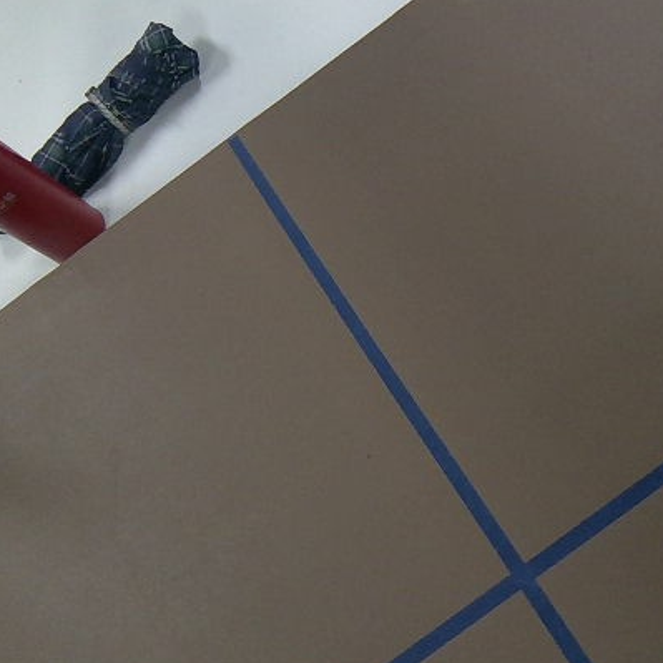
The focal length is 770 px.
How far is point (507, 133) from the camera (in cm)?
54.8
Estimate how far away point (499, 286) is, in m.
0.51
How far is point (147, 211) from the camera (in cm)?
61.6
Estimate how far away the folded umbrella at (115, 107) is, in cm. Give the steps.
True size ≈ 6.0 cm
Opposite edges: (93, 87), (137, 128)
Size in pixels = √((137 - 93)² + (128 - 87)²) = 60 px
Distance = focal length × true size / size in pixels = 770 × 6.0 / 60 = 77.0 cm
